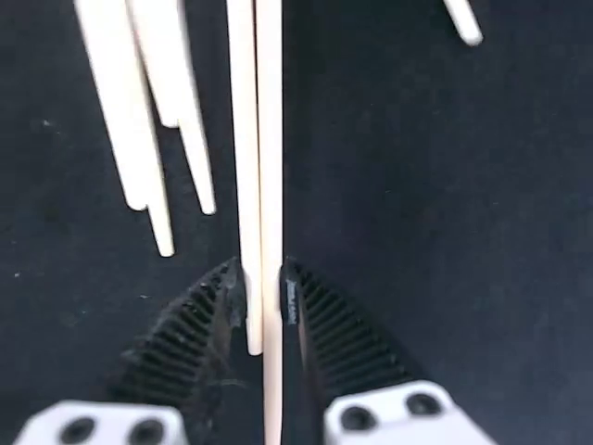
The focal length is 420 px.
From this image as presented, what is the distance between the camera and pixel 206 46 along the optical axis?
125mm

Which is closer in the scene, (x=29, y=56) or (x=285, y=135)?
(x=29, y=56)

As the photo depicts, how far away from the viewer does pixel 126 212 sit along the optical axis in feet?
0.428

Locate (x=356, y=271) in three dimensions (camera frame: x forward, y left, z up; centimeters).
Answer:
(16.7, -2.6, -2.2)

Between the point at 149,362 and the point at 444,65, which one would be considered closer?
the point at 149,362

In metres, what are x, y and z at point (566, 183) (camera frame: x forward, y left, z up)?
(0.197, -0.128, 0.015)

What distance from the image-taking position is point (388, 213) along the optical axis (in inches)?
6.48

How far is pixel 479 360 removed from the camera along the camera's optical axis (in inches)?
8.25

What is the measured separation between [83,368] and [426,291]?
13.6 centimetres

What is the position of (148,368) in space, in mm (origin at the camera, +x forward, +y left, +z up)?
(87, 29, -31)

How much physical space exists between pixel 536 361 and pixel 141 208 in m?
0.217

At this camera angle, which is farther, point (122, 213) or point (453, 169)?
point (453, 169)

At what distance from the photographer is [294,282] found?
0.123m

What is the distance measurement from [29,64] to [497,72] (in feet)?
0.522

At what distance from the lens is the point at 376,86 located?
0.147 metres

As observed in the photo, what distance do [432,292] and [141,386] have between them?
137 millimetres

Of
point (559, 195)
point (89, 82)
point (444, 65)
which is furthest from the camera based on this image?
point (559, 195)

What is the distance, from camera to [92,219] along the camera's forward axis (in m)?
0.128

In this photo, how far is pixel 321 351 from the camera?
96mm

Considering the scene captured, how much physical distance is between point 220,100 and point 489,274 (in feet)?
0.477

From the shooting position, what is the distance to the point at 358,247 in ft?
0.538

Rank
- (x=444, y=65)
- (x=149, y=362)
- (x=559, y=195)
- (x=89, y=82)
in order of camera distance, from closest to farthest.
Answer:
(x=149, y=362), (x=89, y=82), (x=444, y=65), (x=559, y=195)
